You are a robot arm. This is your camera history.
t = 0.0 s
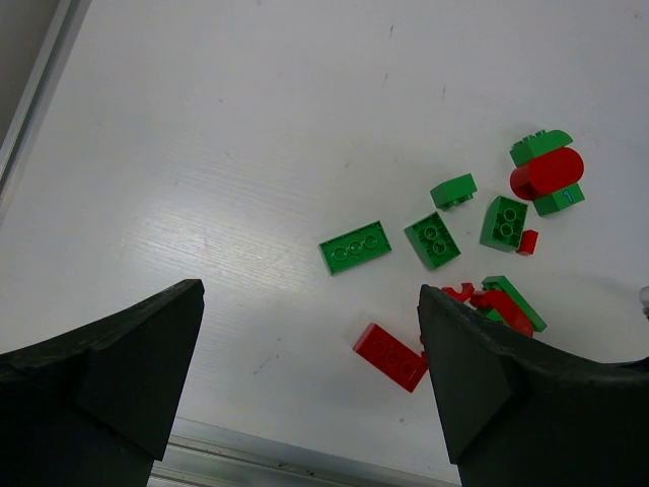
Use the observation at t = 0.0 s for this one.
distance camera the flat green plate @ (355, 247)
15.1 in
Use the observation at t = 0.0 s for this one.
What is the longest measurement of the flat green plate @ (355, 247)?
2.5 in
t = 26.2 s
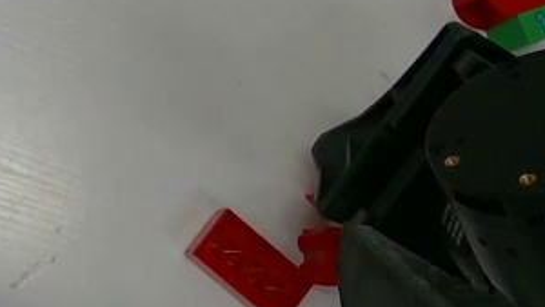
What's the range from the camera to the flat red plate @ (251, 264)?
15.0 in
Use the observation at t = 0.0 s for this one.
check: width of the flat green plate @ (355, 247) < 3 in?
yes
